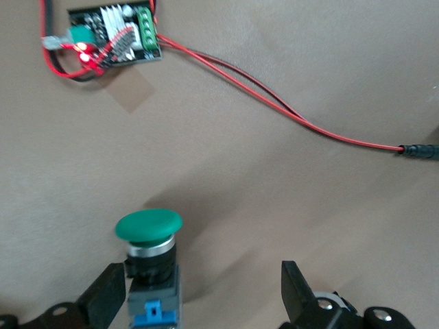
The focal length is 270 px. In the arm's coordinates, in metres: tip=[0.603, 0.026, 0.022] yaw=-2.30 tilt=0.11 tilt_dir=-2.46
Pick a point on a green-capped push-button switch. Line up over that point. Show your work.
Green-capped push-button switch: at (150, 263)
Going straight down, the gripper lands at: (203, 249)
Gap right in the image ≈ -0.032 m
Gap up in the image ≈ 0.007 m (as if seen from straight overhead; perspective puts the point's pixel below the landing spot)
Image right, in the arm's axes = (cos(yaw), sin(yaw)) = (cos(-2.30), sin(-2.30)) = (-0.666, -0.746)
Image up, in the arm's axes = (-sin(yaw), cos(yaw)) = (0.746, -0.666)
Move = gap right × image right + gap up × image up = -0.032 × (-0.666, -0.746) + 0.007 × (0.746, -0.666) = (0.027, 0.019) m
New position = tip + move = (0.603, 0.026) + (0.027, 0.019) = (0.630, 0.045) m
Length of the move = √(0.027² + 0.019²) = 0.033 m
Lined up to begin with (within 0.02 m)? 0.033 ≥ 0.02, so no
